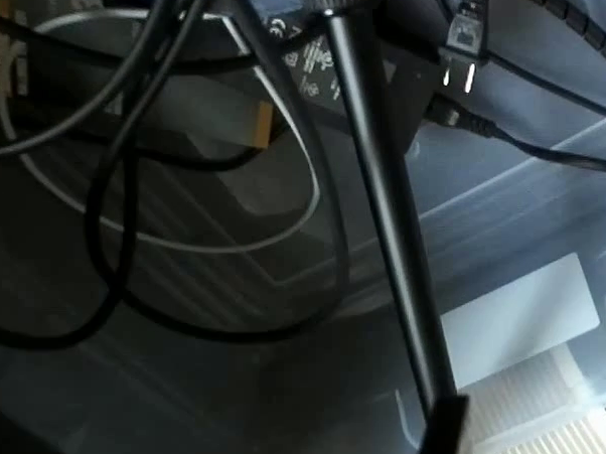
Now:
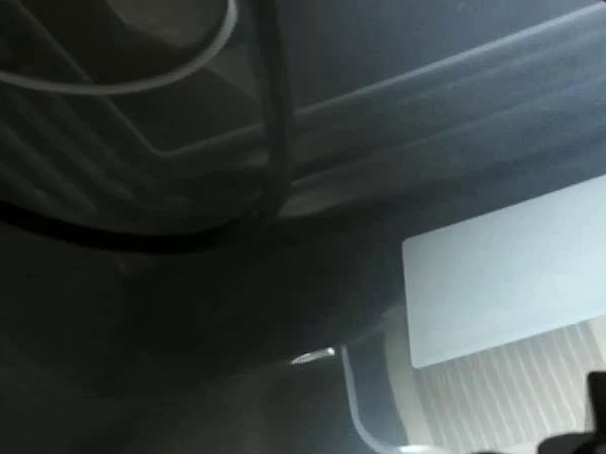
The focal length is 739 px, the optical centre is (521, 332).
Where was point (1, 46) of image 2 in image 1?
[189, 231]
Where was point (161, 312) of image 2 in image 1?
[281, 384]
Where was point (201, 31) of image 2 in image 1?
[300, 207]
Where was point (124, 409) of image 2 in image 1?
[263, 446]
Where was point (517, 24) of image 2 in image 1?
[485, 177]
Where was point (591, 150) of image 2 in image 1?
[550, 244]
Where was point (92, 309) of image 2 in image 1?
[239, 386]
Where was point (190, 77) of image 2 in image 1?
[294, 234]
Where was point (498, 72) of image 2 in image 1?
[478, 207]
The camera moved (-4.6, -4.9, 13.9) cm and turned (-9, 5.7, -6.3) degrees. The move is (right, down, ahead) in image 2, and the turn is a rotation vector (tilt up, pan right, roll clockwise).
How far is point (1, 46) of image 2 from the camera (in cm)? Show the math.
Match in image 1: (189, 231)
Lens distortion: small
Without the rotation = (189, 231) rotated by (9, -5.7, 6.3) degrees = (102, 56)
Parallax in x = 102 − 1 = 101 px
Pixels from centre = 102 − 521 = -419 px
Depth = (focal length × move right − pixels from centre × move ahead) / parallax = (739 × (-4.6) − (-419) × 13.9) / 101 = (-3399.4 − (-5824.1)) / 101 = 2424.7 / 101 = 24.0 cm
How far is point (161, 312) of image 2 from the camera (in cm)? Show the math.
Match in image 1: (281, 384)
Lens distortion: small
Without the rotation = (281, 384) rotated by (9, -5.7, 6.3) degrees = (198, 236)
Parallax in y = 236 − 312 = -76 px
Pixels from centre = 236 − 332 = -96 px
Depth = (focal length × move down − pixels from centre × move ahead) / parallax = (739 × (-4.9) − (-96) × 13.9) / (-76) = (-3621.1 − (-1334.4)) / (-76) = -2286.7 / (-76) = 30.1 cm
